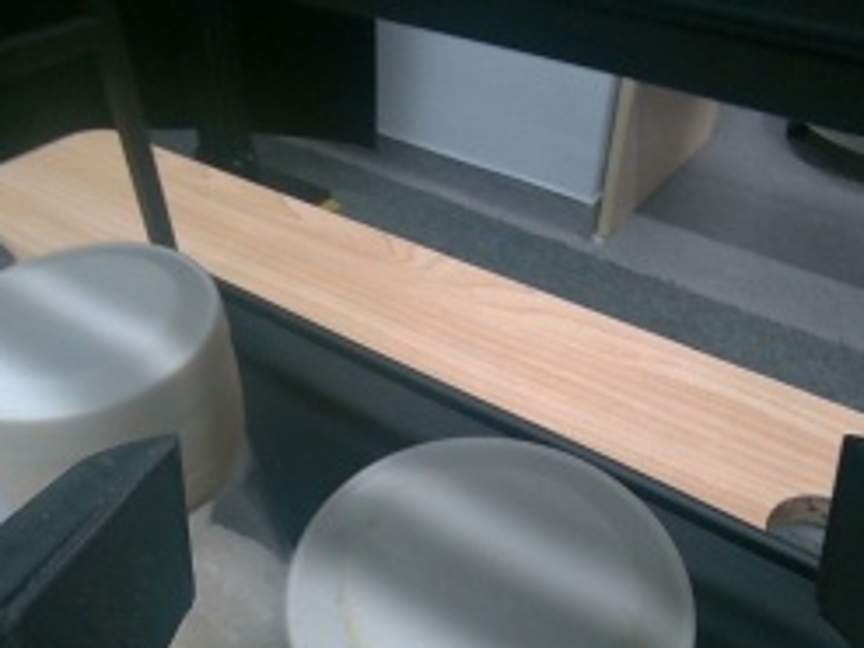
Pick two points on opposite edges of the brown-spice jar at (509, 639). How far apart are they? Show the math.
Real span: about 6.5 cm
Edges: (288, 639), (694, 639)
Span in pixels = 694 - 288 = 406 px
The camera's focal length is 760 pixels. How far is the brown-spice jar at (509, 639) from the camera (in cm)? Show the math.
Distance from the camera = focal length * real span / span in pixels = 760 * 6.5 / 406 = 12.2 cm
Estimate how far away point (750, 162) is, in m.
1.995
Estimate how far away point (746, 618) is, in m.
0.284
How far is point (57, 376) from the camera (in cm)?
15.4
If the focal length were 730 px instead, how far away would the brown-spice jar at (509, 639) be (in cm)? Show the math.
Distance from the camera = focal length * real span / span in pixels = 730 * 6.5 / 406 = 11.7 cm
